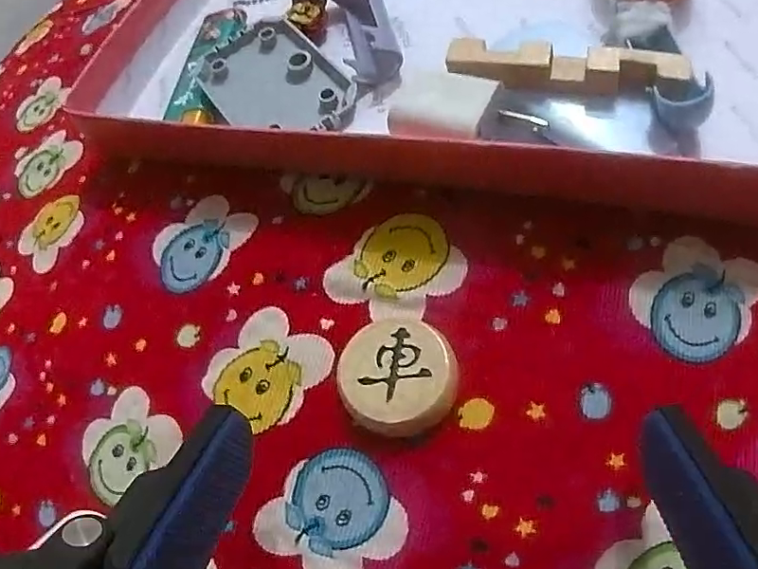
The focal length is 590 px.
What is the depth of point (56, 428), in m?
0.163
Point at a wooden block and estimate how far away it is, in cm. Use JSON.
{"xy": [396, 373], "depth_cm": 14.4}
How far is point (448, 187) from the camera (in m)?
0.182
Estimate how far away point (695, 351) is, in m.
0.145
